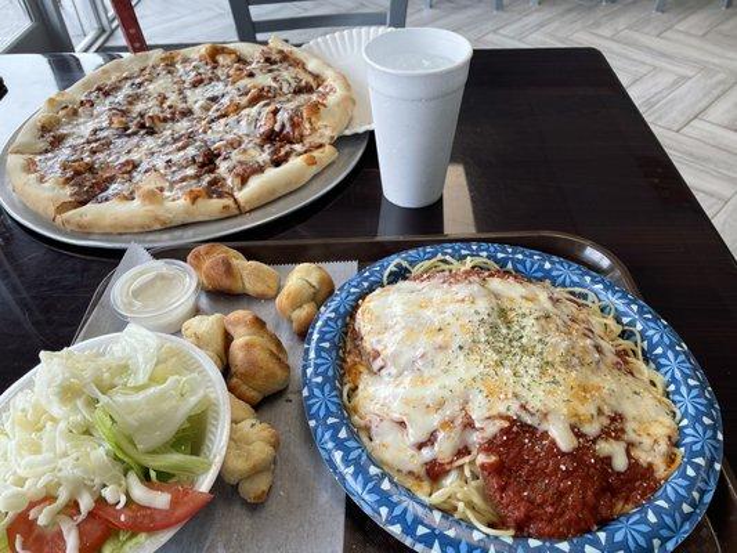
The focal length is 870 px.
Which is at less depth: the pasta dish @ (506, 398) or the white drink cup @ (415, 108)? the pasta dish
Which is at less depth: the tomato slice @ (154, 516) or the spot at (163, 85)? the tomato slice @ (154, 516)
Find the depth of the bbq chicken pizza @ (181, 136). Report lengths in centimetres. 87.4 centimeters
How far away from the viewer does the spot at (495, 108) sit? Report lengths in centimetres. 87.5 centimeters
What distance is the spot at (250, 185) from the camera at? Report lengths in centimetres. 77.2 centimeters
What's the depth to the spot at (580, 132)? Report lengths in centimetres. 83.5 centimeters
